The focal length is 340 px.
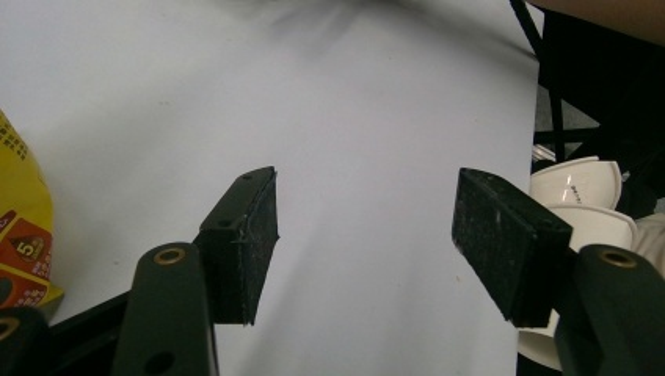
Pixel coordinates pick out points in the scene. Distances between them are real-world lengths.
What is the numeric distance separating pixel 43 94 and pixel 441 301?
0.850 feet

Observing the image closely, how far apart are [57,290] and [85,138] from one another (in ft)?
0.273

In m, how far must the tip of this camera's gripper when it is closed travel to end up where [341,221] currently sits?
0.100

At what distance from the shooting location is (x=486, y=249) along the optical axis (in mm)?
89

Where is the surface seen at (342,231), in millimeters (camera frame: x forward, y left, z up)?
(207, -6, -26)

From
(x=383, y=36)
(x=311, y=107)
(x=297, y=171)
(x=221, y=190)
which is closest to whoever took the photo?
(x=221, y=190)

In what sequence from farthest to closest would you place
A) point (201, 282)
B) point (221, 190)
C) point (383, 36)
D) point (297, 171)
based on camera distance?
point (383, 36), point (297, 171), point (221, 190), point (201, 282)

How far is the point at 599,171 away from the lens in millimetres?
256

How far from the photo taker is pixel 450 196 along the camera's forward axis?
0.246 metres

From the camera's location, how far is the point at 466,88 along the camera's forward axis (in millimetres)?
311

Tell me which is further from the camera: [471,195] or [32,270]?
[32,270]

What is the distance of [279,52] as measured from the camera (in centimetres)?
26.2

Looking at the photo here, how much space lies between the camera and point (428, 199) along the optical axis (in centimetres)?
23.8

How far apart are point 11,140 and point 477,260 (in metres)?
0.151

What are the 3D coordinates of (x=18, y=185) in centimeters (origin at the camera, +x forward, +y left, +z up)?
(11.8, 11.0, 0.1)

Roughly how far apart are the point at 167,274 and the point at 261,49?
231 millimetres

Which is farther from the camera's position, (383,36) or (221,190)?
(383,36)

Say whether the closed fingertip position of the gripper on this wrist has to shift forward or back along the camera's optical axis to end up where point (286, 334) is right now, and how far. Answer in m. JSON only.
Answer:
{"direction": "forward", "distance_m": 0.059}

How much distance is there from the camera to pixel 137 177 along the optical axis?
0.184 meters

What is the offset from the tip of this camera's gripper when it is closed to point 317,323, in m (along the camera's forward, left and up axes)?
(0.066, 0.018, -0.069)

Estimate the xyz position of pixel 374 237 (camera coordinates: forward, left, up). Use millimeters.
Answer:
(211, -26, -30)

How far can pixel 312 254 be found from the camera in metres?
0.194

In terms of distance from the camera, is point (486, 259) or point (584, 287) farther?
point (486, 259)

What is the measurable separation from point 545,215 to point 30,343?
98 millimetres

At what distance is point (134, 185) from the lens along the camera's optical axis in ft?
0.597

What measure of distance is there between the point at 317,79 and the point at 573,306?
0.749 feet

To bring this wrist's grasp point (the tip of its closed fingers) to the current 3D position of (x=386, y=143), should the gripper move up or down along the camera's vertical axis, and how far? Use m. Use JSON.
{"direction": "up", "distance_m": 0.035}
